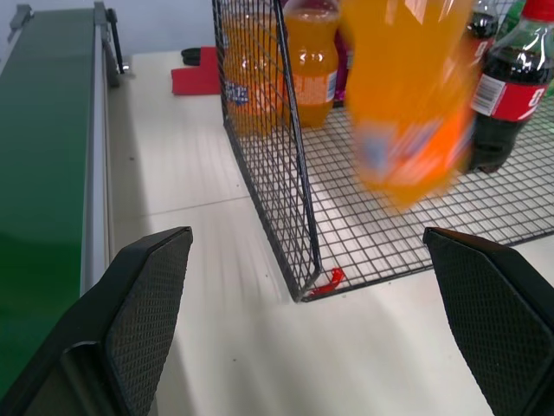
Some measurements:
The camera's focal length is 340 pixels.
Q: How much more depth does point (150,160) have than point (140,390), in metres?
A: 0.296
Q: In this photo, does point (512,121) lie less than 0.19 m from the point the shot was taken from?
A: no
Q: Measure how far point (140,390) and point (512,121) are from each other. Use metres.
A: 0.352
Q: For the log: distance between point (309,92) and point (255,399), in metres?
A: 0.292
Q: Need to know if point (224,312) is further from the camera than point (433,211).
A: no
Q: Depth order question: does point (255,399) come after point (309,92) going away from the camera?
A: no
